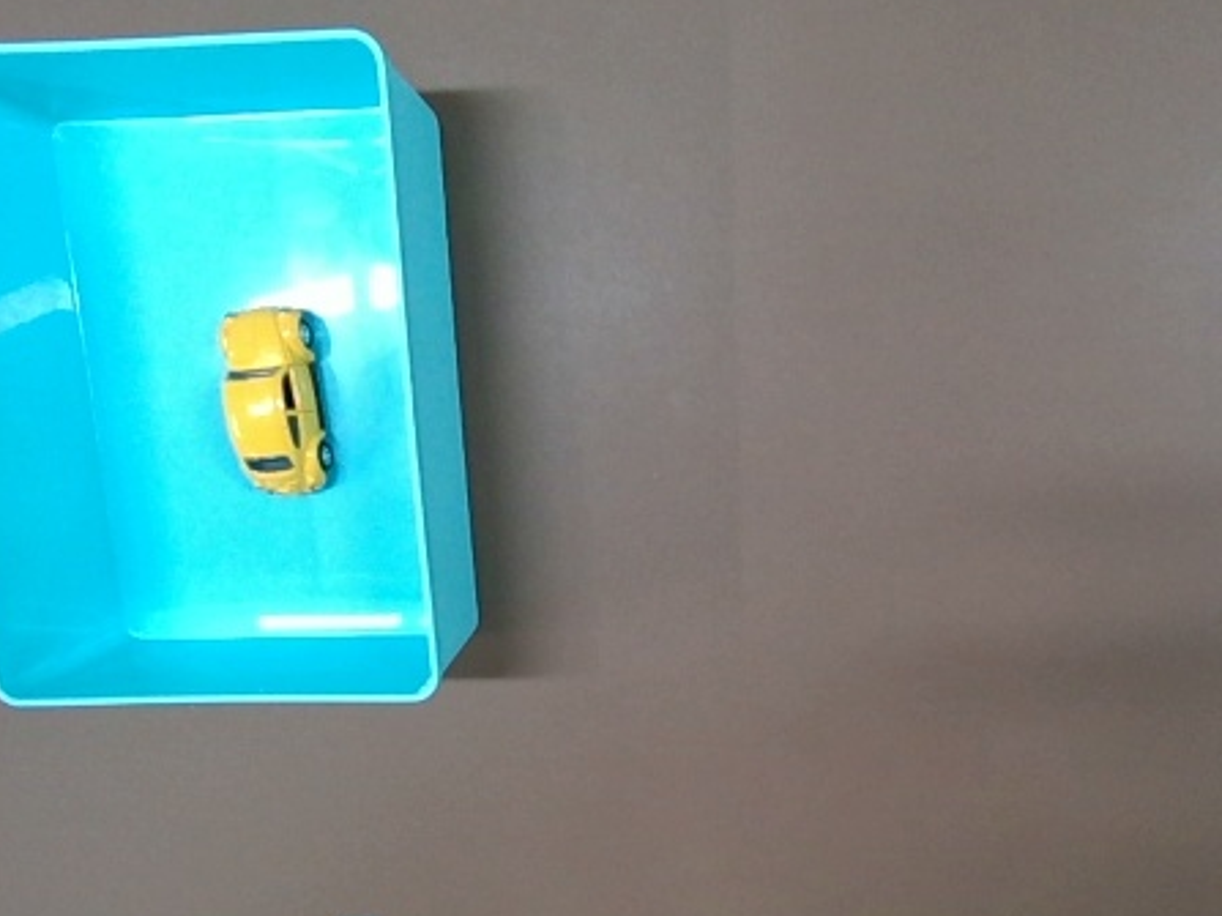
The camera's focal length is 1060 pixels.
The direct distance between the bin at (419, 362) and the car at (272, 400) works out to 4.2 inches.
Physically, the car is about 4.0 inches in length.
